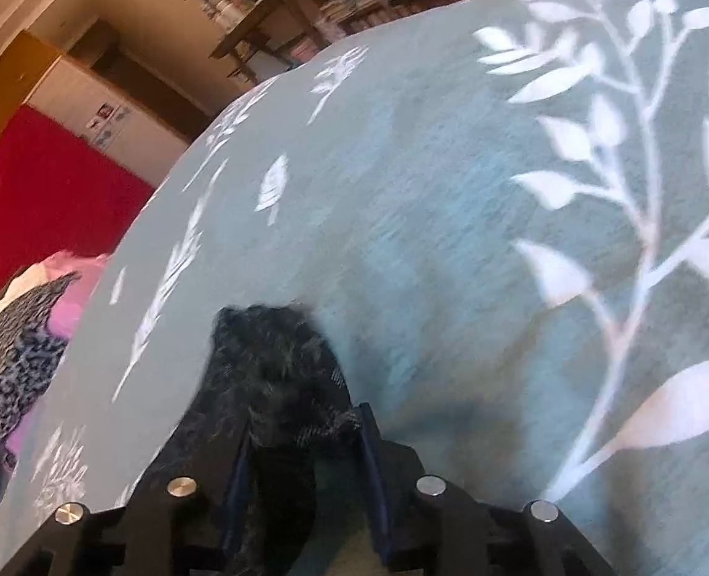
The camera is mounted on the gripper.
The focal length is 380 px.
Query: Compare the depth of point [103, 440] and point [58, 418]; which is closer to the camera? Reply in plain English.
Result: Of the two, point [103, 440] and point [58, 418], the one nearest the camera is point [103, 440].
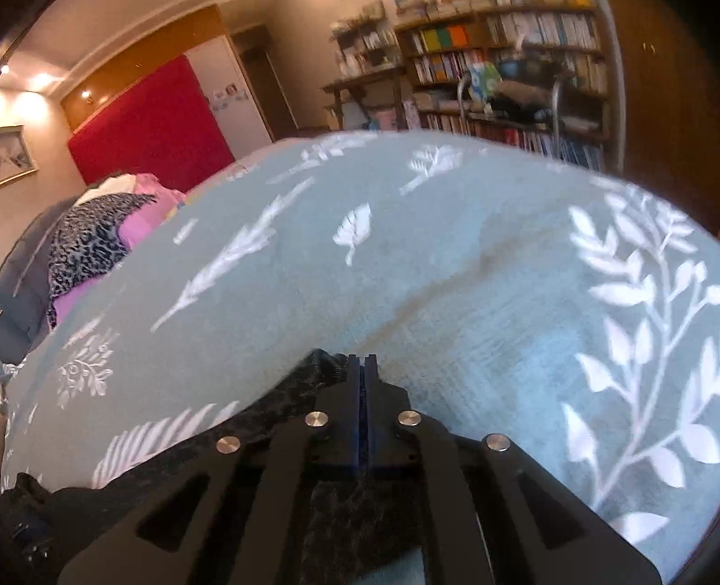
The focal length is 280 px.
Query: Compare the depth of point [443, 190] and point [150, 235]; which is closer to the camera? Reply in plain English.
Result: Of the two, point [443, 190] and point [150, 235], the one nearest the camera is point [443, 190].
